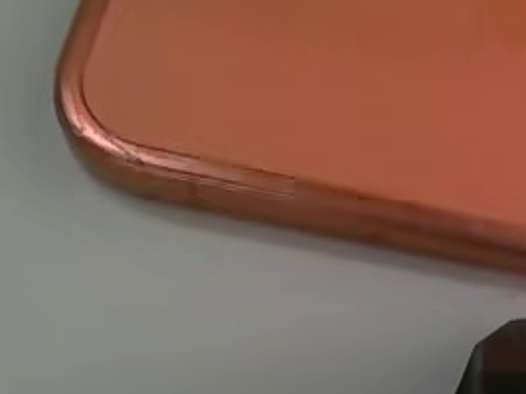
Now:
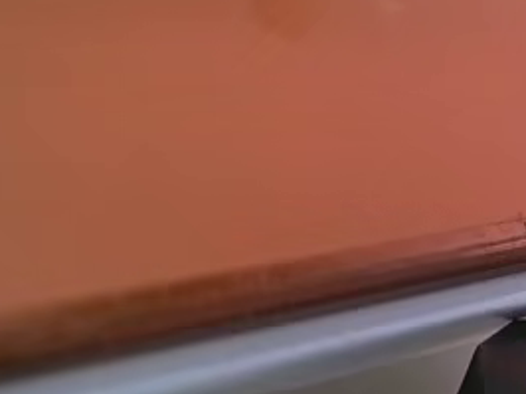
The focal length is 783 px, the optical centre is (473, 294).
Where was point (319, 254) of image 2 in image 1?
moved
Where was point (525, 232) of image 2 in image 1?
moved
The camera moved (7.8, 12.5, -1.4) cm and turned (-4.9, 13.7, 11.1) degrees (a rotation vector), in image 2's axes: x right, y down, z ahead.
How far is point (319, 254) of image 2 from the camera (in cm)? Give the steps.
Match in image 1: it moved, so can't triangulate
Depth ≈ 8.2 cm
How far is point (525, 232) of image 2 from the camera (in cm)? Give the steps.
Match in image 1: it moved, so can't triangulate
Depth ≈ 9.3 cm
